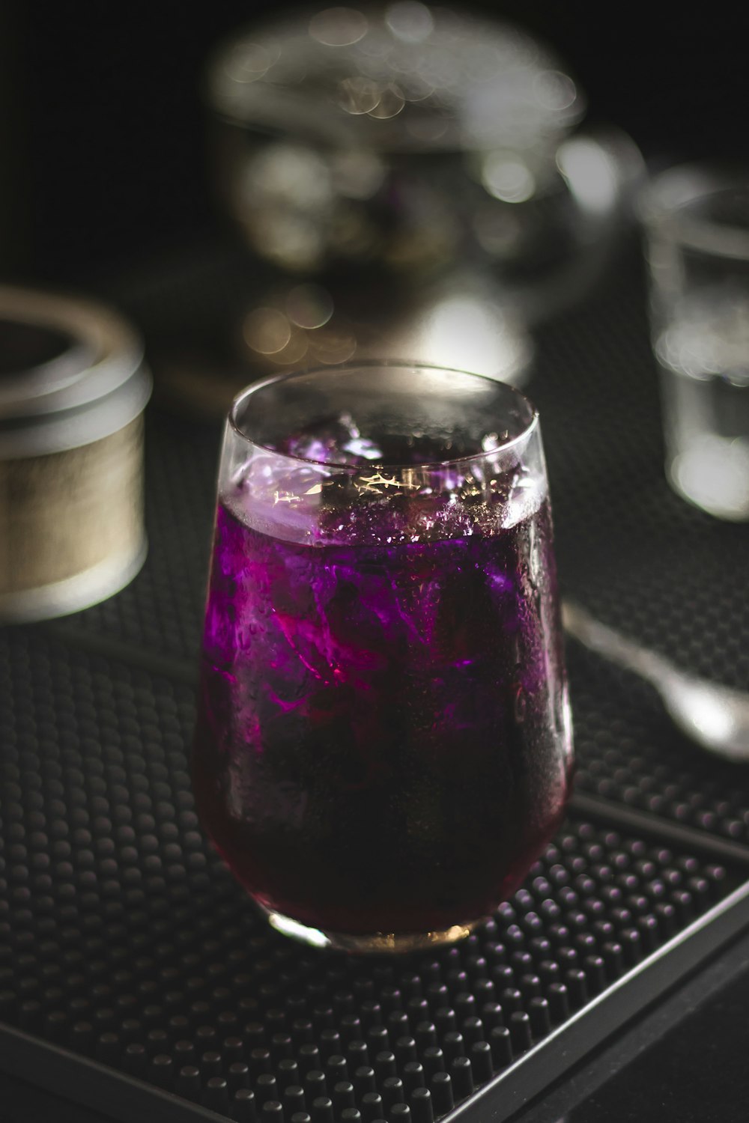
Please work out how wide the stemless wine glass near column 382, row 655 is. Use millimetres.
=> 72
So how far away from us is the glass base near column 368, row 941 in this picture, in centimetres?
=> 49.5
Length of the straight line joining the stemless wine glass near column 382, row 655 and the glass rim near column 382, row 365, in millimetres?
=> 82
